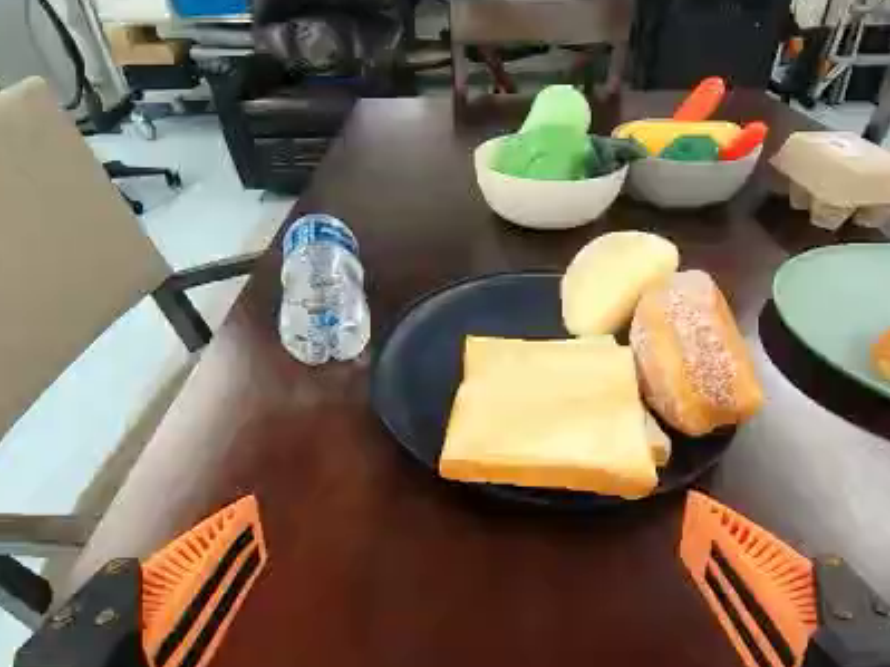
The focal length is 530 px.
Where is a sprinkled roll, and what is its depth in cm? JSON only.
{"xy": [697, 353], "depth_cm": 30.6}
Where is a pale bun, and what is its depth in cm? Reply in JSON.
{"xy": [616, 279], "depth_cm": 38.6}
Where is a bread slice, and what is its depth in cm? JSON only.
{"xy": [552, 411], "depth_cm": 30.1}
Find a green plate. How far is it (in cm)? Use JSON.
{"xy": [833, 311], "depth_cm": 43.4}
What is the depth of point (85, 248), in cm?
66.7
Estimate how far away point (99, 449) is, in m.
1.324
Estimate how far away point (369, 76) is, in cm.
226.4
